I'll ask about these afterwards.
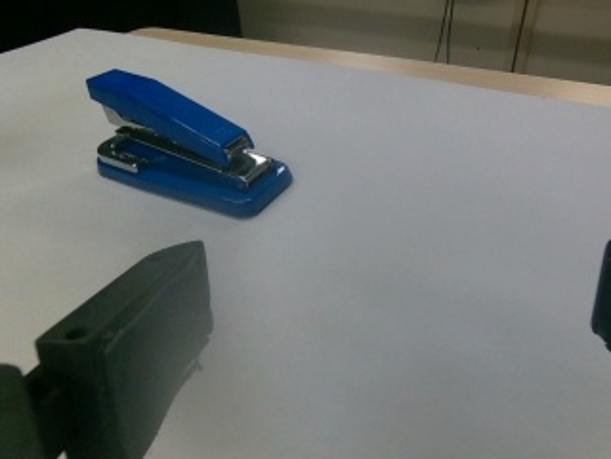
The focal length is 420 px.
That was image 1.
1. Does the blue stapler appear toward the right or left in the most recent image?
Left.
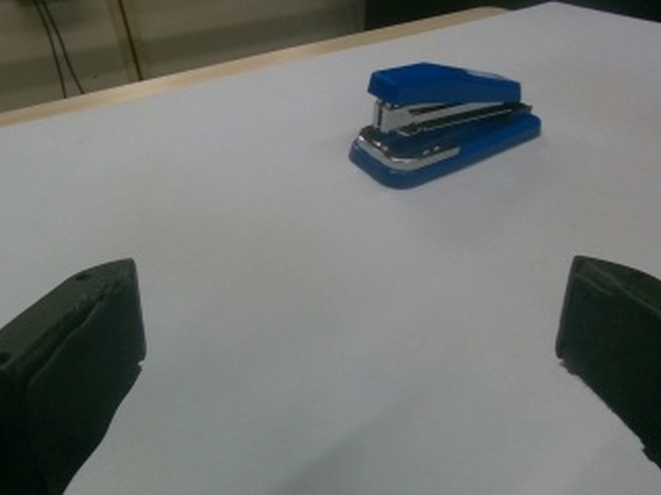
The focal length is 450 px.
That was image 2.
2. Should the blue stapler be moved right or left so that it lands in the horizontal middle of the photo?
Left.
